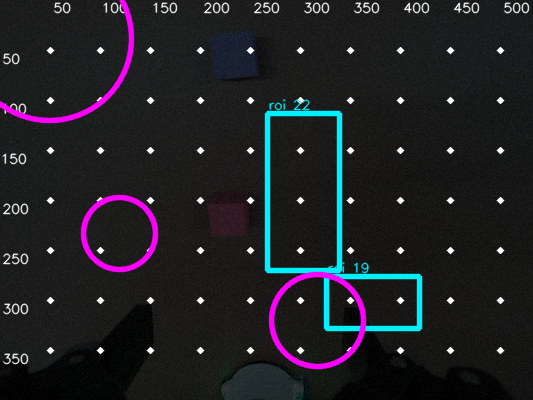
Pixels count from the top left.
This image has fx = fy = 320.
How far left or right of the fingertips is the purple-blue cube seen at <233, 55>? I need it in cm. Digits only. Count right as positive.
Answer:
-4.0
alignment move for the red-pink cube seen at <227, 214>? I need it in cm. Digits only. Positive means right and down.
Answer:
(-5.9, -1.1)
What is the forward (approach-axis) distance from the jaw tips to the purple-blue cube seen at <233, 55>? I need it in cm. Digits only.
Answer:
31.1
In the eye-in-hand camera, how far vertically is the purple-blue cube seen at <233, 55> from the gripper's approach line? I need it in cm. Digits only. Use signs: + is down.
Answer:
-24.5
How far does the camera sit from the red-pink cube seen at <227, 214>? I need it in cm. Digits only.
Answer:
53.8
